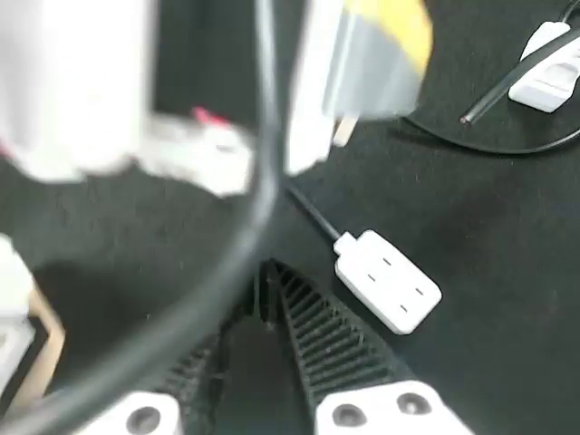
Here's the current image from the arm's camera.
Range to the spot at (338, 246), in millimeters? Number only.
217
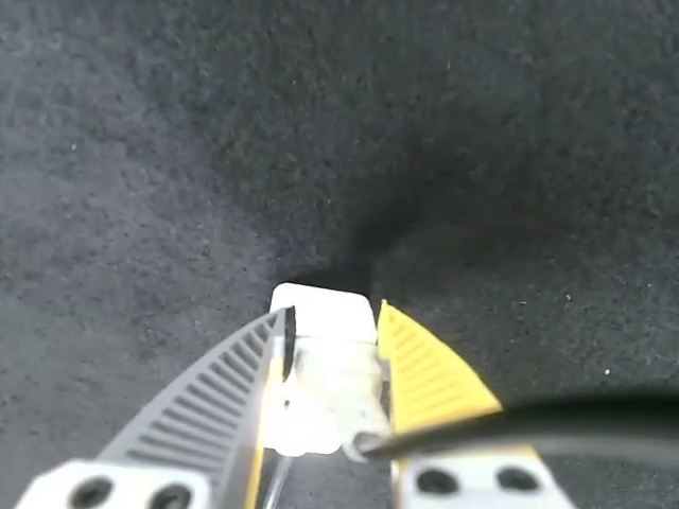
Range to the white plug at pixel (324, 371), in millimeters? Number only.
113
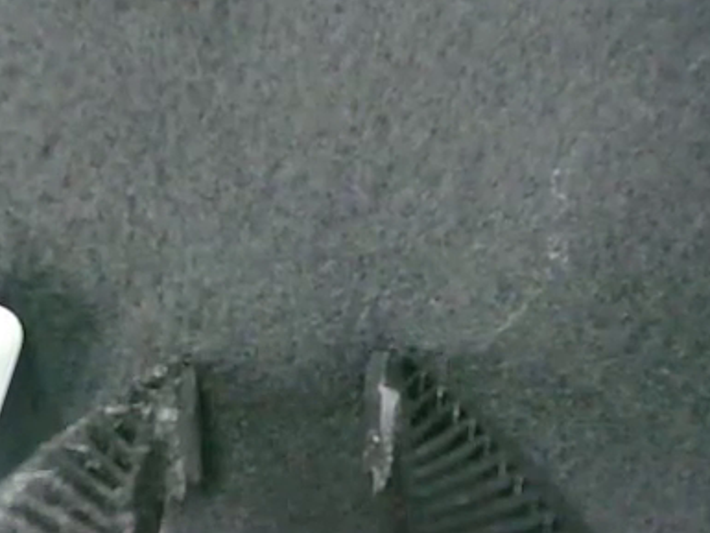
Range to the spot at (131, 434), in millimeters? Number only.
104
